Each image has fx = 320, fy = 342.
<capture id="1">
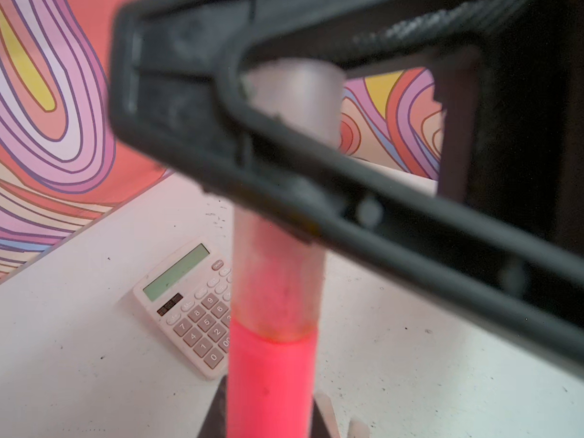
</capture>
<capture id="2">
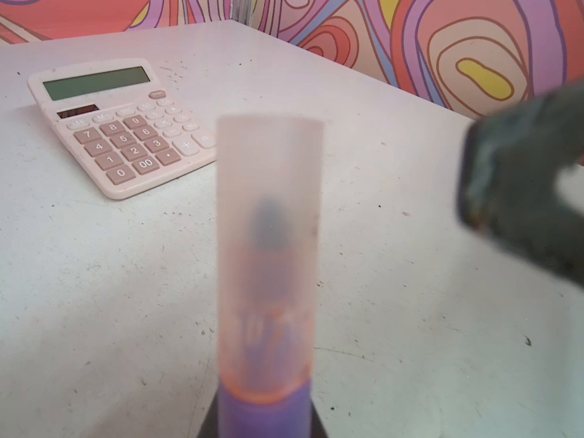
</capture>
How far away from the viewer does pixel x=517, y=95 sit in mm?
approximately 537 mm

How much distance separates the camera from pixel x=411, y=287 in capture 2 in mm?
approximately 246 mm

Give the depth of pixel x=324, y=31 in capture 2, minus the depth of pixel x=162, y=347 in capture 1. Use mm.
292 mm

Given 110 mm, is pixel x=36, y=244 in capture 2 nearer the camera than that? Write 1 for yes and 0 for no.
0

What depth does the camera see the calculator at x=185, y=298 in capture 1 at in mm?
approximately 386 mm

